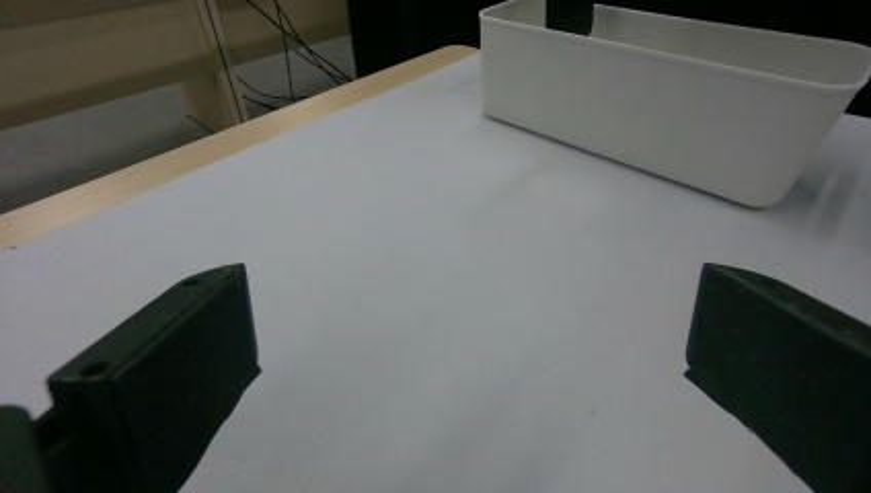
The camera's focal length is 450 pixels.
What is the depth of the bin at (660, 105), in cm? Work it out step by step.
True size ≈ 26.3 cm
Edges: (480, 73), (831, 129)
Apparent size = √((831 - 480)² + (129 - 73)²) = 355 px
Distance from the camera = focal length · true size / apparent size = 450 · 26.3 / 355 = 33.3 cm
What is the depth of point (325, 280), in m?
0.278
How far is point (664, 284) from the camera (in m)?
0.274
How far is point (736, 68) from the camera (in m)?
0.285
